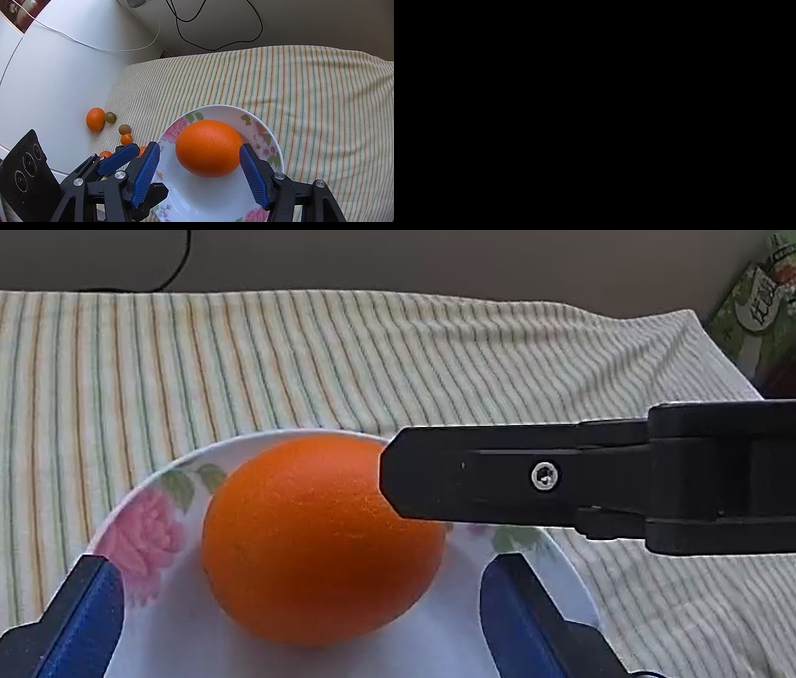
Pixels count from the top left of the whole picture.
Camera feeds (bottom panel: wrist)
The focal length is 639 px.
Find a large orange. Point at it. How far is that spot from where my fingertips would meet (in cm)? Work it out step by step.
Where the fingertips would meet: at (304, 565), depth ≈ 13.1 cm
Large orange: at (317, 539), depth ≈ 16.6 cm
Ahead = object depth − fingertip depth = 16.6 − 13.1 = 3.5 cm
Right of the fingertips ≈ 0.4 cm
Down from the fingertips ≈ 0.3 cm
Straight-line distance = √(ahead² + right² + down²) = √(3.5² + 0.4² + 0.3²) = 3.5 cm
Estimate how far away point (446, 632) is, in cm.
21.5
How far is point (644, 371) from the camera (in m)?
0.382
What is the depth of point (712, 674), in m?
0.225
